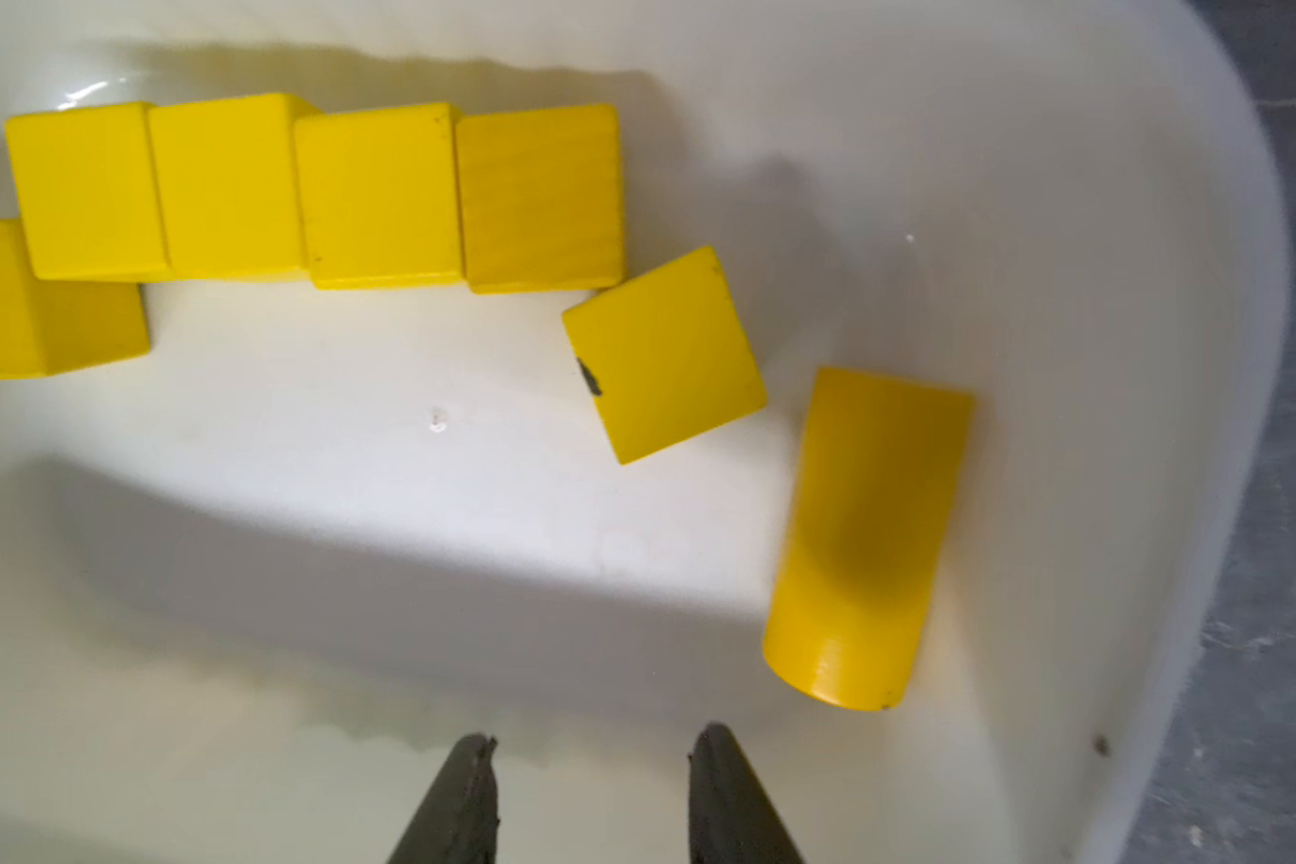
[request] Is the breadth of the small yellow cube at (x=659, y=341) smaller than 0.014 meters?
[reply] No.
[request] Need the yellow cylinder at (x=886, y=428)'s length. Report lengths in m. Reply in plain English.
[reply] Around 0.062 meters, longest side.
[request] Farther one, the small yellow cube at (x=659, y=341) or the white tub at (x=111, y=628)? Reply in plain English.
[reply] the white tub
